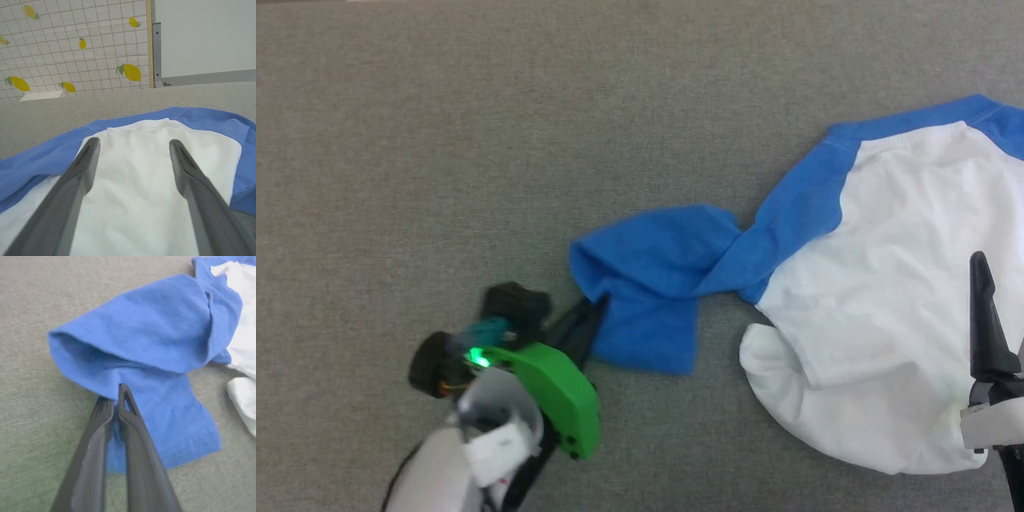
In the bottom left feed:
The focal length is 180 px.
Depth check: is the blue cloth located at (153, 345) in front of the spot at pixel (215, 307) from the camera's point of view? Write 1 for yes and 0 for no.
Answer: 1
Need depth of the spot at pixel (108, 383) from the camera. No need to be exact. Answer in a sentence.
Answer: That's 4 inches.
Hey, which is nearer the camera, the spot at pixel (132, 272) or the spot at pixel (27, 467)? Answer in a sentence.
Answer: The spot at pixel (27, 467) is in front.
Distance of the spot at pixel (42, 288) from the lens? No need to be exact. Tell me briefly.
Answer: Approximately 6 inches.
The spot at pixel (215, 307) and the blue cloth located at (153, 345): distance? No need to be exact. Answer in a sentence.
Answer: My estimate is 3 inches.
